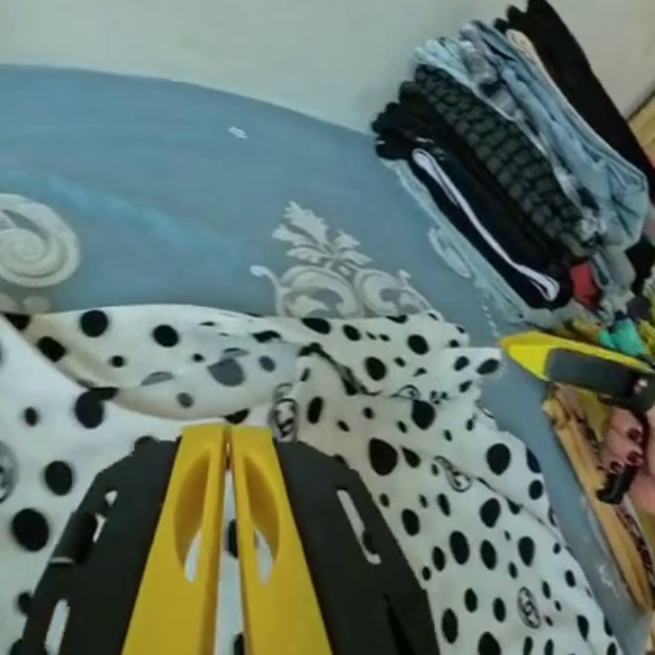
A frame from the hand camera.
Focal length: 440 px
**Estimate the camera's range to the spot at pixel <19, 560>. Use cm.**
16.7cm

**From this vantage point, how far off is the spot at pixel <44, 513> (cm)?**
18.7cm

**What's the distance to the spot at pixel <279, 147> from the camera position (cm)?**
67.1cm

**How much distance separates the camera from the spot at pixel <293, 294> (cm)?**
45.3cm

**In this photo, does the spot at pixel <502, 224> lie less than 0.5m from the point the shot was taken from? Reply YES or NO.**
NO

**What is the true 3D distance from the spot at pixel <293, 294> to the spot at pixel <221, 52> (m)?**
0.500m

